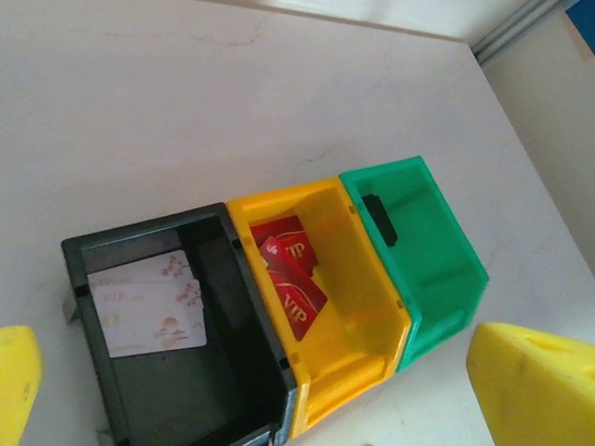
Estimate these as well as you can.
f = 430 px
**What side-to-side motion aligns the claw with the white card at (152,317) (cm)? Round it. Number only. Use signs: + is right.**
-8

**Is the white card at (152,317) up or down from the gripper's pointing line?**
down

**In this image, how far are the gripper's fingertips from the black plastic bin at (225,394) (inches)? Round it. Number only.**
11

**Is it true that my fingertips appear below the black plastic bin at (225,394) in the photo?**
no

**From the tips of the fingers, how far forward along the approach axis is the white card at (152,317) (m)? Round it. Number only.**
0.19

